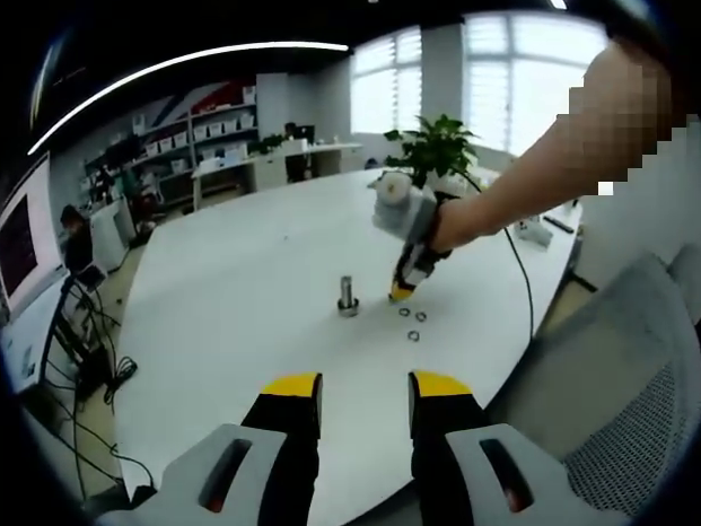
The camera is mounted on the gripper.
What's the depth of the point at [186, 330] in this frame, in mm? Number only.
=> 347
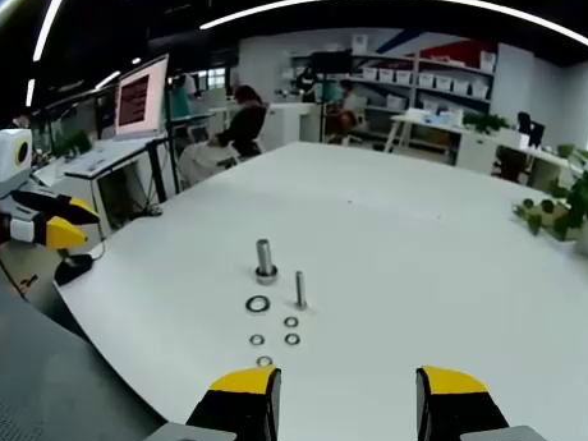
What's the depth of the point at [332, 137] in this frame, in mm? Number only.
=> 4478
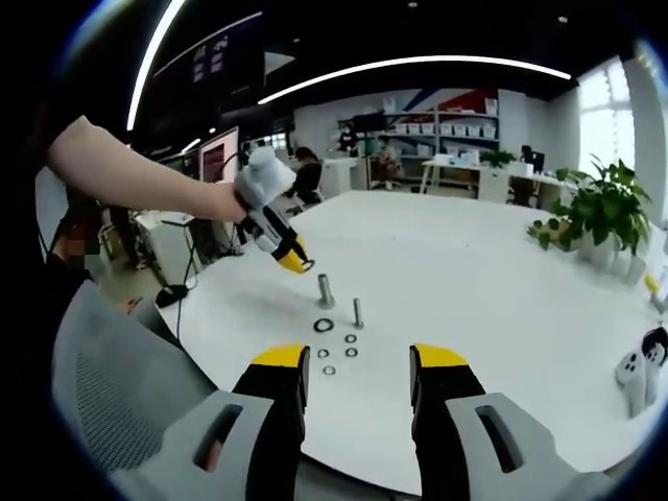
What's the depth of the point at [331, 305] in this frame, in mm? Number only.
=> 419
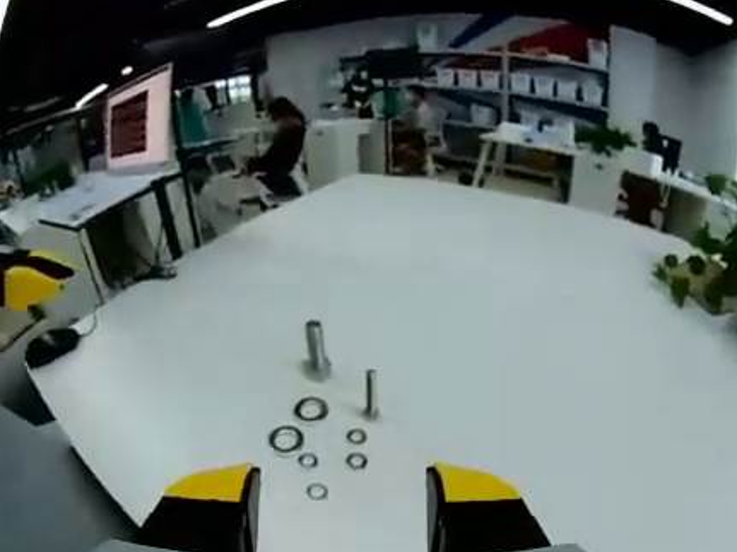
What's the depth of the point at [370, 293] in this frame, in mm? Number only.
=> 556
